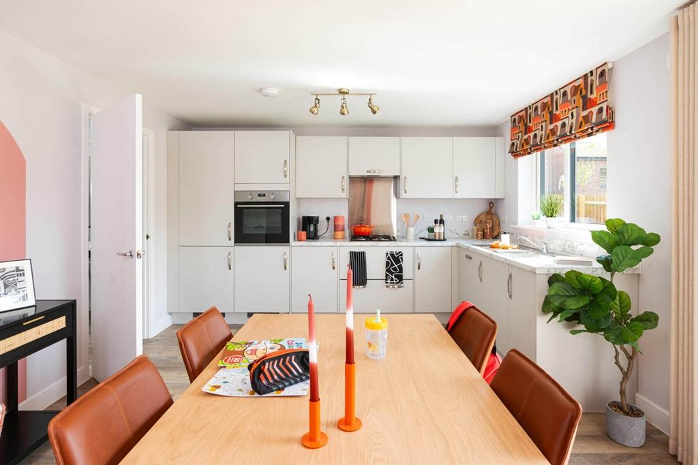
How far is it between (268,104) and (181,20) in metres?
1.70

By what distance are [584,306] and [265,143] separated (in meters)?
3.44

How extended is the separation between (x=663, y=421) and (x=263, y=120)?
4.32m

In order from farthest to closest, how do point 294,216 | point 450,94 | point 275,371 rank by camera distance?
point 294,216
point 450,94
point 275,371

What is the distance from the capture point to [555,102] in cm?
346

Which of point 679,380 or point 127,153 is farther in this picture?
point 127,153

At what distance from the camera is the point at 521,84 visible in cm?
330

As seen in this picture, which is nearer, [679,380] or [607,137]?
[679,380]

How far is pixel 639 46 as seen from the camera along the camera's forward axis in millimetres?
2537

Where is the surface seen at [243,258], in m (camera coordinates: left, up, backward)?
(1.17, -0.29, -4.46)

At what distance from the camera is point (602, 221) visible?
312 cm

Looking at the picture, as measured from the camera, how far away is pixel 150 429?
1.07 metres

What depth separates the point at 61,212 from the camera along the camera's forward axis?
277cm

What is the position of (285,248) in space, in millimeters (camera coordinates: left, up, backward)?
(700, -174, -4465)

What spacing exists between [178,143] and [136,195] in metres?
2.01

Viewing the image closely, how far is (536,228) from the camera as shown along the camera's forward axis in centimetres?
386

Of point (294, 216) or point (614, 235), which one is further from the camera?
point (294, 216)

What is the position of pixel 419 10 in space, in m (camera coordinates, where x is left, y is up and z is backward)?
(-0.37, 1.16, -2.10)

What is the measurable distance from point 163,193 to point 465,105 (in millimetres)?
3287

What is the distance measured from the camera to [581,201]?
11.1 feet

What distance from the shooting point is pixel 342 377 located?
131cm

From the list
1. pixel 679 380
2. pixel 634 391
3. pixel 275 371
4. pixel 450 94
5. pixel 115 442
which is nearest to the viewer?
pixel 115 442

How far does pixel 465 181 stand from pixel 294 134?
2.13 metres
